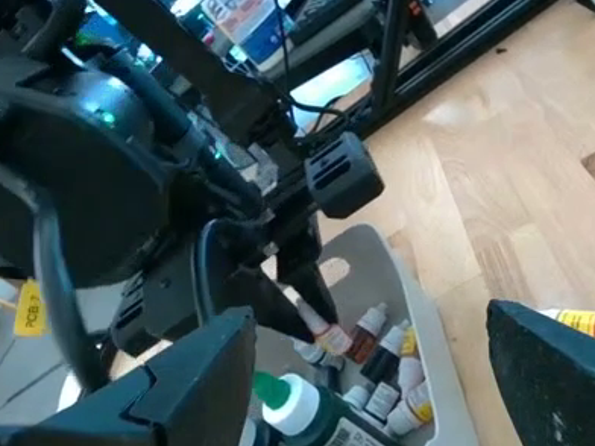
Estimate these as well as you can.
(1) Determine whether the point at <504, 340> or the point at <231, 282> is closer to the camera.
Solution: the point at <504, 340>
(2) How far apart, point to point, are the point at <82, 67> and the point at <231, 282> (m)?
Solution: about 0.104 metres
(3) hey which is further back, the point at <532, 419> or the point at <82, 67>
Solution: the point at <82, 67>
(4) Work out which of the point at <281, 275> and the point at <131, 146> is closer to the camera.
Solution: the point at <131, 146>
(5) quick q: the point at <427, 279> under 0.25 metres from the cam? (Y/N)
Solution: N
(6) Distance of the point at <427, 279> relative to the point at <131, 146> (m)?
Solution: about 0.268 metres
